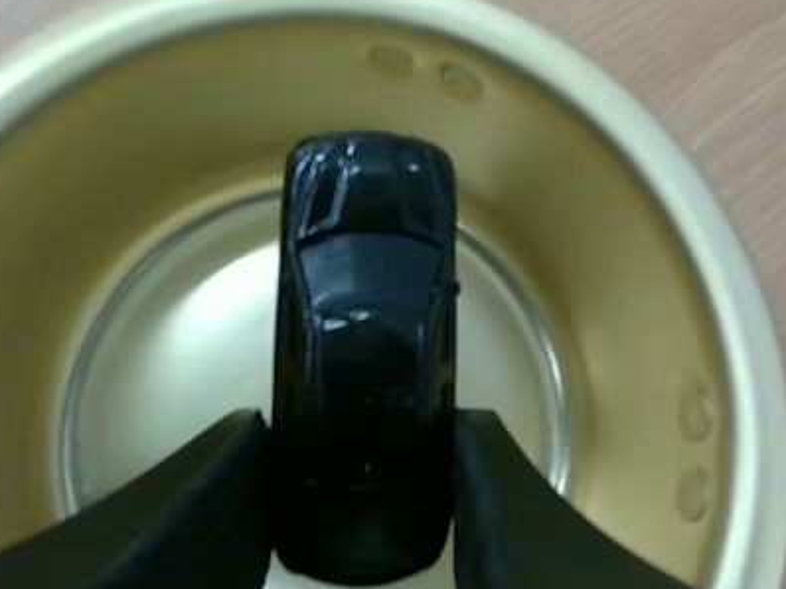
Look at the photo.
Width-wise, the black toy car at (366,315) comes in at 2.6 cm.
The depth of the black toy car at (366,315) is 10.8 cm.
